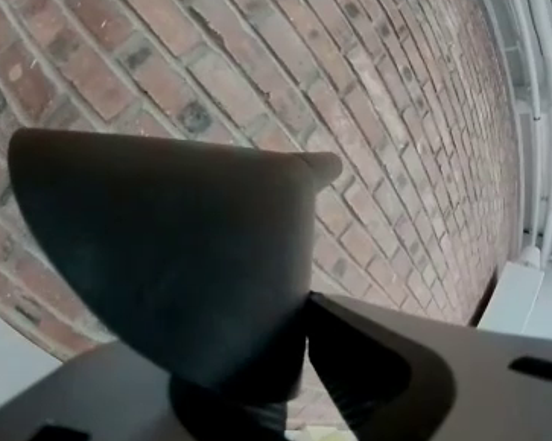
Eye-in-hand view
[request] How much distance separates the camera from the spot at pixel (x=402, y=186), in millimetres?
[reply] 463 millimetres
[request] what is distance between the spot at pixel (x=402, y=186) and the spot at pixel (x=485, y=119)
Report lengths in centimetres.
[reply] 64.6 centimetres
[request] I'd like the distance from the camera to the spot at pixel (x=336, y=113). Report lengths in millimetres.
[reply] 344 millimetres
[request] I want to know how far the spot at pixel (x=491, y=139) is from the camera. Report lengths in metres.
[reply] 0.697 metres
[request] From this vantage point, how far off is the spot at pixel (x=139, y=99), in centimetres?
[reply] 22.8 centimetres
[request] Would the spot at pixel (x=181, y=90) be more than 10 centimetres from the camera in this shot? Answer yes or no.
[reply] yes
